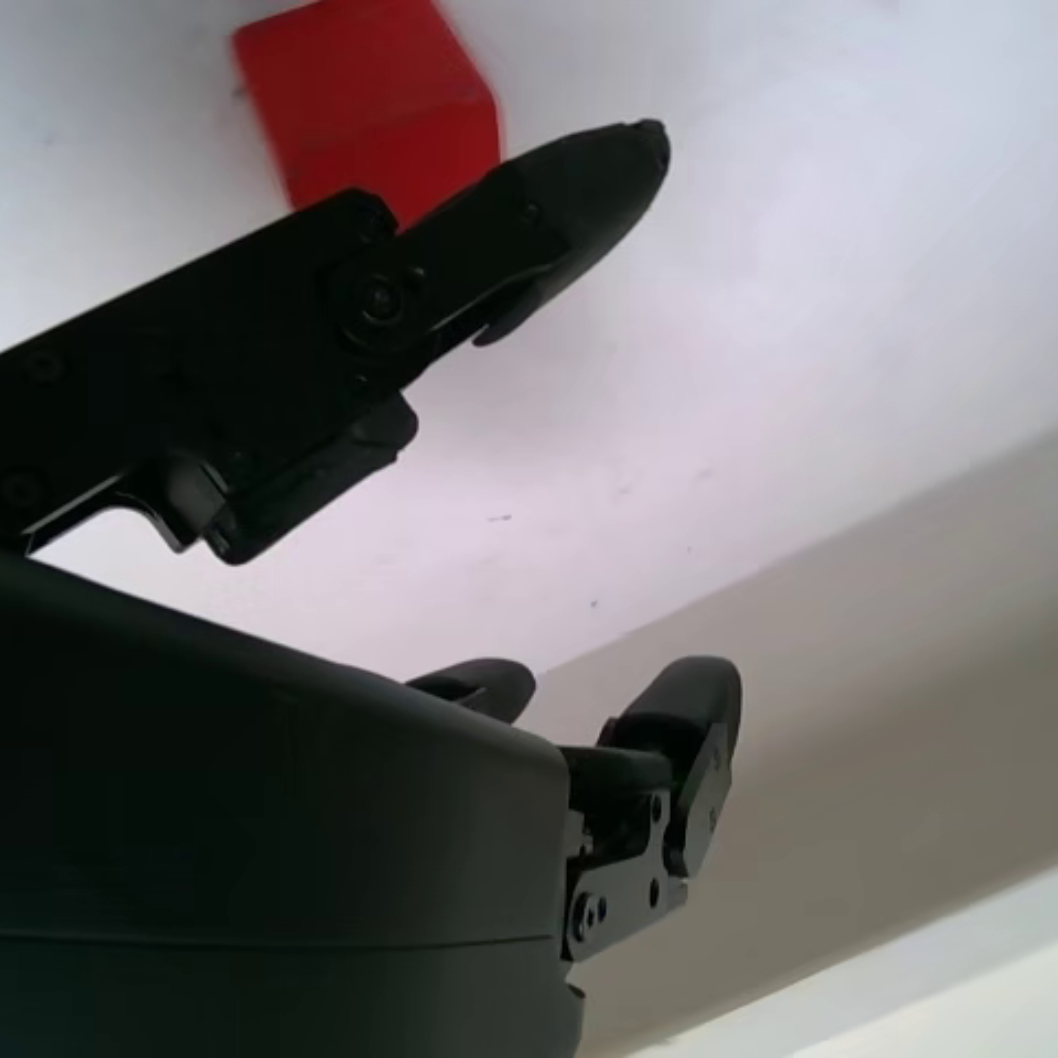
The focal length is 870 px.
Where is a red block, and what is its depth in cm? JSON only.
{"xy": [360, 91], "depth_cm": 17.6}
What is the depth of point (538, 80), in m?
0.22
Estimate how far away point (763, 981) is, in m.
0.54
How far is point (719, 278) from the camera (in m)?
0.31
